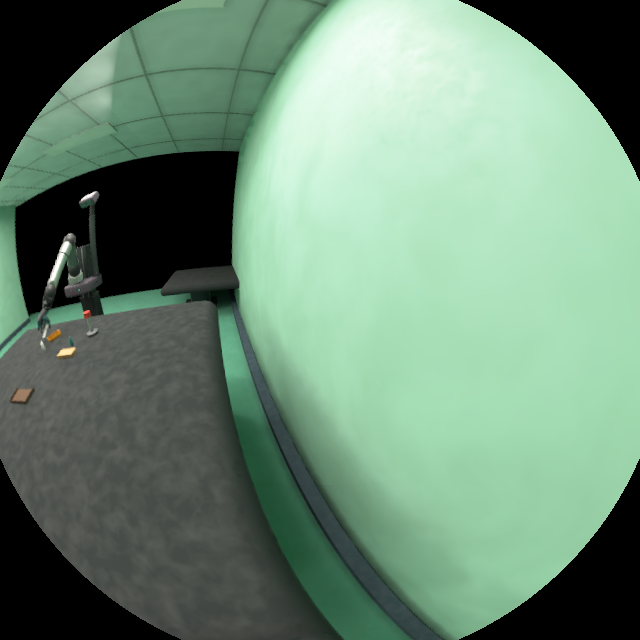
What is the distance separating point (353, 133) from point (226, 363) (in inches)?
82.62

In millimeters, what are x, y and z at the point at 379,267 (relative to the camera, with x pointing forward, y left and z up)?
(423, -126, 111)

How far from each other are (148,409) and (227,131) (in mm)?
3747

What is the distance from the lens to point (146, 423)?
1.236 feet

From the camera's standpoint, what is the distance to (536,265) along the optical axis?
0.505ft

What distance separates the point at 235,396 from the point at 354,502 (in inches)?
50.98

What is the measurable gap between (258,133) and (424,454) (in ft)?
8.223

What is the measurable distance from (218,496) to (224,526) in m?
0.068

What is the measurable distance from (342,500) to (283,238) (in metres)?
1.266

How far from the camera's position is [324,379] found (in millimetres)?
720

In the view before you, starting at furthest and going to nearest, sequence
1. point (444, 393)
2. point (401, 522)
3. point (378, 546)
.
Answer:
point (378, 546) > point (401, 522) > point (444, 393)

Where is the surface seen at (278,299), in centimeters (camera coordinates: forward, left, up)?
(110.8, 22.2, 11.0)

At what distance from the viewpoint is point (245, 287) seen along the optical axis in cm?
227.3

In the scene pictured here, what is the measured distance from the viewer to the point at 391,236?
37.8cm

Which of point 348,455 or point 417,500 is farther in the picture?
point 348,455

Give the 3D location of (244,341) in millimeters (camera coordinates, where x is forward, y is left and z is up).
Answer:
(2196, 828, -236)

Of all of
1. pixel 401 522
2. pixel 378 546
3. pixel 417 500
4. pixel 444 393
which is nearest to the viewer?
pixel 444 393

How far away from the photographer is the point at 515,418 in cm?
18.3

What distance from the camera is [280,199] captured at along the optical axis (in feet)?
3.081

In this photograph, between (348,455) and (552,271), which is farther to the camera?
(348,455)

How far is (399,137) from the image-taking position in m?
0.289

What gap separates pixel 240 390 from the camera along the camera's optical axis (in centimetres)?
166.0

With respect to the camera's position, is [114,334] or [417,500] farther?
[114,334]
